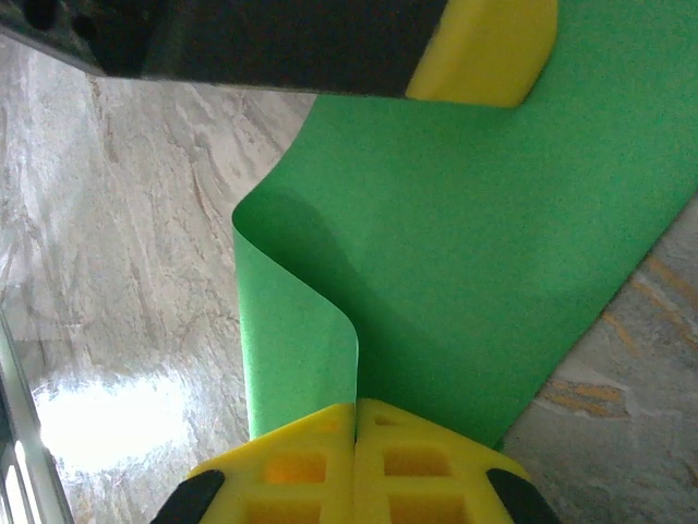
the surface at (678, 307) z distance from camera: 69 mm
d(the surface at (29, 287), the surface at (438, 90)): 330 mm
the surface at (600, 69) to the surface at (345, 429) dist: 82 mm
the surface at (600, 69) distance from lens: 78 mm
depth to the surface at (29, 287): 291 mm
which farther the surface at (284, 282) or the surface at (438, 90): The surface at (284, 282)
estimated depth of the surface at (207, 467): 66 mm
